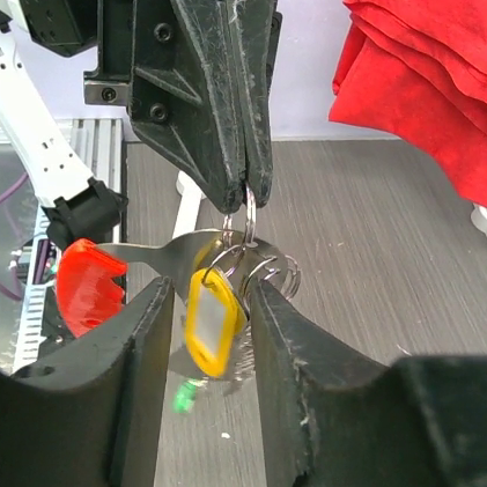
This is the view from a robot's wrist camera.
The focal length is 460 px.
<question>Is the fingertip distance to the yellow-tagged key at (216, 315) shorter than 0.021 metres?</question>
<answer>yes</answer>
